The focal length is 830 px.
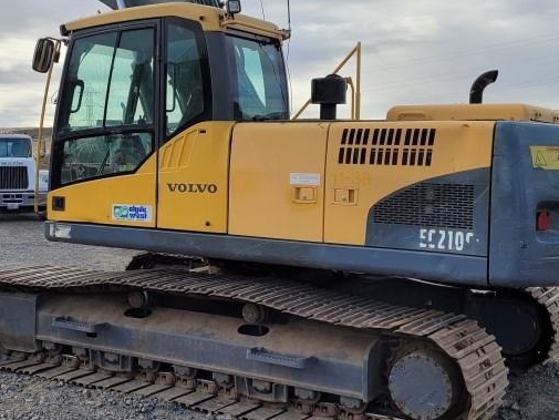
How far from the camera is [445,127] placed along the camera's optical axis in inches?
220

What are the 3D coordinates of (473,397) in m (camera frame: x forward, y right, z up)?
(5.39, 1.19, -1.16)

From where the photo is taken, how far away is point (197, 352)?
21.0 ft

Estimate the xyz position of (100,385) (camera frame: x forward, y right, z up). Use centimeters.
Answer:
(662, -145, -141)

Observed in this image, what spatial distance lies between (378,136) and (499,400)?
1.91 meters

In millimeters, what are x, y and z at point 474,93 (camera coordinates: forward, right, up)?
(6655, 1490, 904)

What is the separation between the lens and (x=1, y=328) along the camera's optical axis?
24.3ft

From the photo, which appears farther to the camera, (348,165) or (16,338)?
(16,338)

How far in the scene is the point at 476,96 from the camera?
665 cm

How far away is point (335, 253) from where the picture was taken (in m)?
5.89

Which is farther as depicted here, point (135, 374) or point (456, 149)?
point (135, 374)

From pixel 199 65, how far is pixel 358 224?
1.70 metres

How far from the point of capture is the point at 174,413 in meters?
6.06

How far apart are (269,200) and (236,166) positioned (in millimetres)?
357

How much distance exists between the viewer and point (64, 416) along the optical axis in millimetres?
5837

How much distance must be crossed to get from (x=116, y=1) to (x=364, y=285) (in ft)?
10.8

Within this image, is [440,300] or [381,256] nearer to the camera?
[381,256]

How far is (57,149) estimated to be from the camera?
22.9 feet

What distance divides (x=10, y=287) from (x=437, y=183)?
13.5 feet

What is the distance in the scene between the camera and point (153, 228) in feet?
21.2

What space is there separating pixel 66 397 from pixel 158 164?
1944 mm
